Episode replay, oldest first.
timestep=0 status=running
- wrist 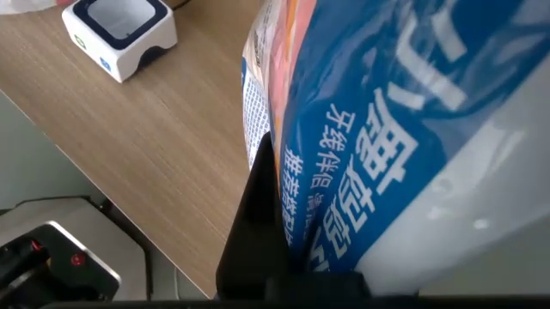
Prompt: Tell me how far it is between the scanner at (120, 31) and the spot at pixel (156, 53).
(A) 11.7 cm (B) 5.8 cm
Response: B

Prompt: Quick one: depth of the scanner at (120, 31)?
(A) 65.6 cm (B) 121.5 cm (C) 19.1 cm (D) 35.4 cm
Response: D

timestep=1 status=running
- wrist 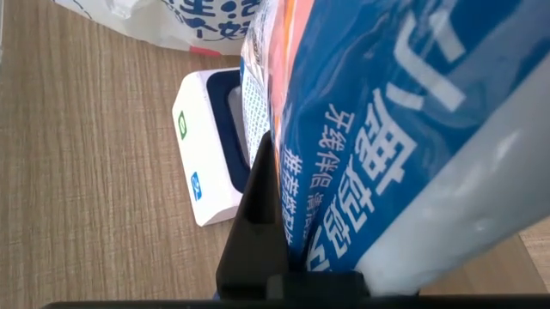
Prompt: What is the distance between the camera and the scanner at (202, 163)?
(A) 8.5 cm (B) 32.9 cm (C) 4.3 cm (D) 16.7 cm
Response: D

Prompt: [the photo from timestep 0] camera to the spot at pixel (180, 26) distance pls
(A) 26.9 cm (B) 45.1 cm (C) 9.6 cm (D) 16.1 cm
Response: B

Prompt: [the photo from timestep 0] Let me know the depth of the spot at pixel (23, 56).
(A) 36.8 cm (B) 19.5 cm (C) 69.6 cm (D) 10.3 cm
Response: A

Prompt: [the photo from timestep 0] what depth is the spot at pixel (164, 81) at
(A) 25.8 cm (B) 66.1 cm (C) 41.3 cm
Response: C

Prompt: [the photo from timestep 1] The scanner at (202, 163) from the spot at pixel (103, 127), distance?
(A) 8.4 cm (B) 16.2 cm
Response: A

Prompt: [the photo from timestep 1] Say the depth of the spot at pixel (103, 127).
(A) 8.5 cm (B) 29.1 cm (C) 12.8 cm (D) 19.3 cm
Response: D

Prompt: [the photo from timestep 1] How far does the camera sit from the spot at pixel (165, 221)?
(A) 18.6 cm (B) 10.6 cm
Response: A

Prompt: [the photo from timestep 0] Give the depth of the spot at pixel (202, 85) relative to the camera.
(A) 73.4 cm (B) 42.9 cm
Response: B

